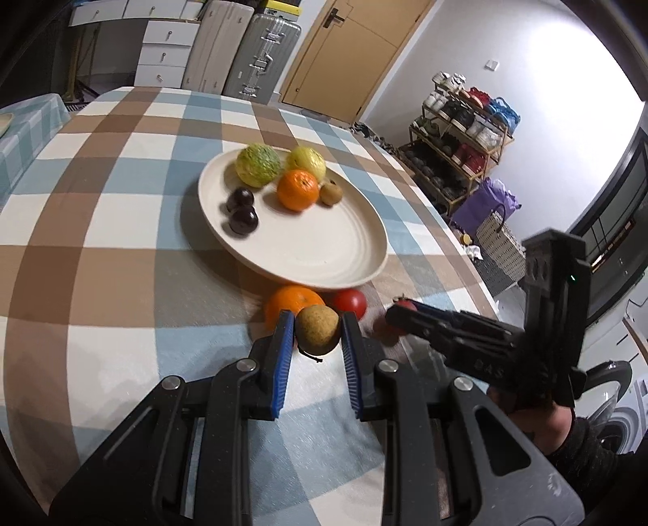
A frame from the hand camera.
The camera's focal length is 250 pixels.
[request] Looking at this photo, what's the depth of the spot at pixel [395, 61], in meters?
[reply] 2.006 meters
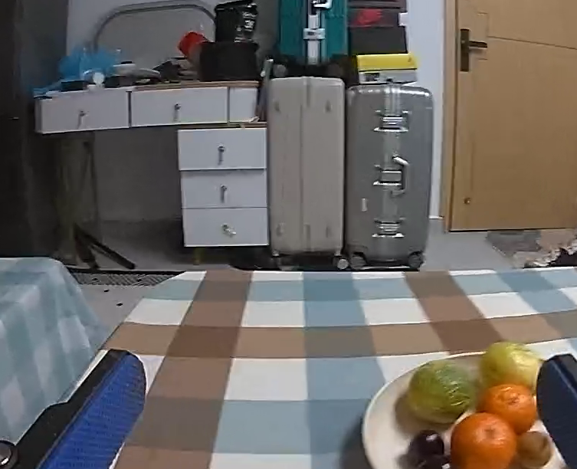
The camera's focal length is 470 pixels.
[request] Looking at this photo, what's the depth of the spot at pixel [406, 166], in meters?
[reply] 1.867 meters
